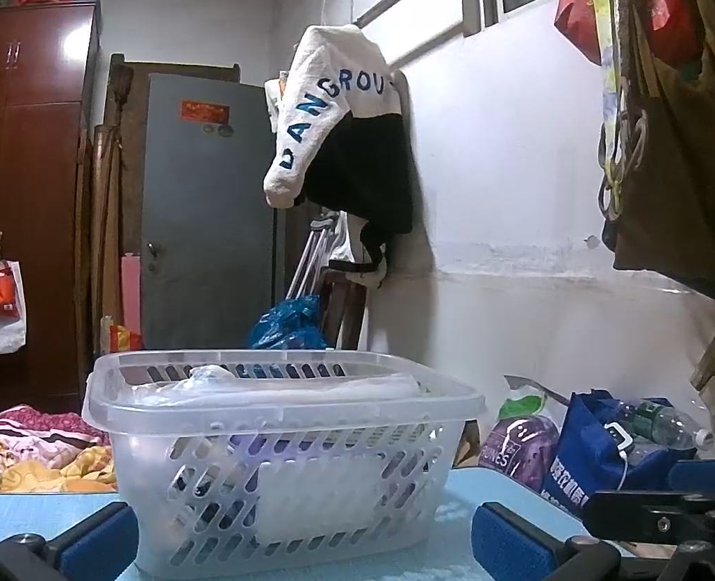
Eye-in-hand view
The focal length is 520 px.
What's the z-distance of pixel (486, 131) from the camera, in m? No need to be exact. 1.3 meters
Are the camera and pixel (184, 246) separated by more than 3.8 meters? no
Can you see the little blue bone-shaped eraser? no
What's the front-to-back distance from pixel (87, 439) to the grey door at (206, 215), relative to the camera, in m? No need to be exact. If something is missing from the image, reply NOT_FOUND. 1.6 meters
